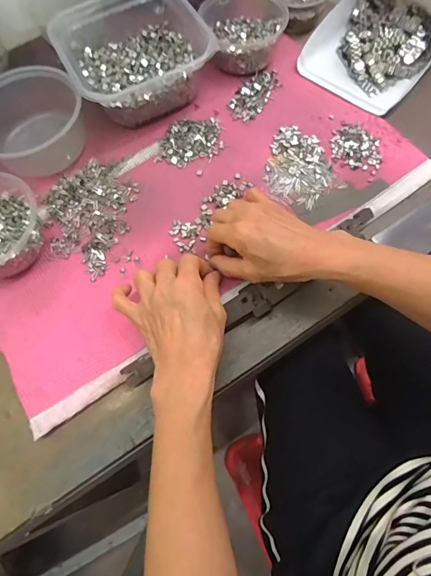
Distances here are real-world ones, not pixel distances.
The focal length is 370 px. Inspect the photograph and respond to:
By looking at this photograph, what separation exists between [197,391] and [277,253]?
5.43 inches

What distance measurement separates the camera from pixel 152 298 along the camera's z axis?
0.336 m

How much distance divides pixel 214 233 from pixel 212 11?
35.5 centimetres

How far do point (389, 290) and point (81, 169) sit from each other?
0.380 meters

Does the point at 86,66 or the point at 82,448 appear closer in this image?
the point at 82,448

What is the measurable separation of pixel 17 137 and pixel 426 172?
19.60 inches

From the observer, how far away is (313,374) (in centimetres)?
58.5

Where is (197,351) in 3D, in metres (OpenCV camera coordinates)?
(-0.015, 0.053, 0.314)

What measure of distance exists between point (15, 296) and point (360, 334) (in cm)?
48.7

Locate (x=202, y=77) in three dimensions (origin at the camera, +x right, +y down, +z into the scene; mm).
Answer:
(-17, -285, 499)

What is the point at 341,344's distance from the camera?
0.595 m

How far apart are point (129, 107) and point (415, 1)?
411 mm

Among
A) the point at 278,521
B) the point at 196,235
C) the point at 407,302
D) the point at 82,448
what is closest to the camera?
the point at 407,302

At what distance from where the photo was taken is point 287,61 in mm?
511

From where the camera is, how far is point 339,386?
57.0 cm

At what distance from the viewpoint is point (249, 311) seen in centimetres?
38.0

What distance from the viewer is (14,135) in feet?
1.514

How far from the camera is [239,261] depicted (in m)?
0.370

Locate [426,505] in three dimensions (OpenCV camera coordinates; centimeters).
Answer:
(18.7, 19.2, 33.1)

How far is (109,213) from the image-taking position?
441 millimetres

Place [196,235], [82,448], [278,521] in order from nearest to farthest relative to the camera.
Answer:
[82,448]
[196,235]
[278,521]

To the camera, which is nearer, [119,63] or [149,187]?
[149,187]

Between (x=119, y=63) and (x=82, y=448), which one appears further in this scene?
(x=119, y=63)
